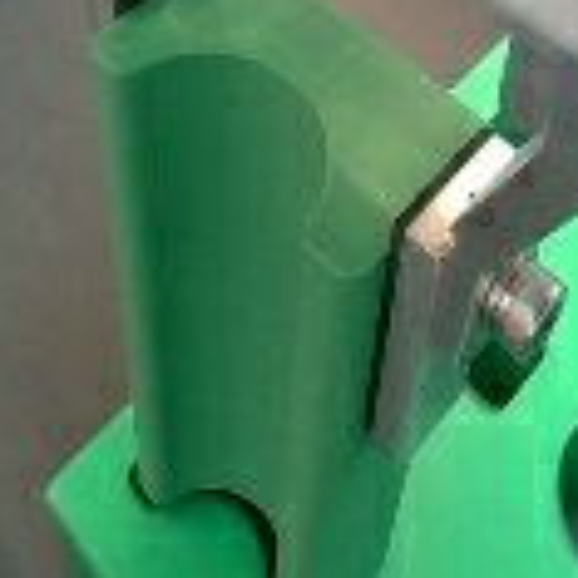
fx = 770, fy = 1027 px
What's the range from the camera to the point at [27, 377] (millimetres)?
280 millimetres.
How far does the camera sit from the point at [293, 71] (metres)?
0.134 metres.
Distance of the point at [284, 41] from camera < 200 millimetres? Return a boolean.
True
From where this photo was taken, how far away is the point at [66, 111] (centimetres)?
34.7 centimetres.
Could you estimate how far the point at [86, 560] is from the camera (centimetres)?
19.8 centimetres.
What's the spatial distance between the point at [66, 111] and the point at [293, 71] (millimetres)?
236 millimetres.
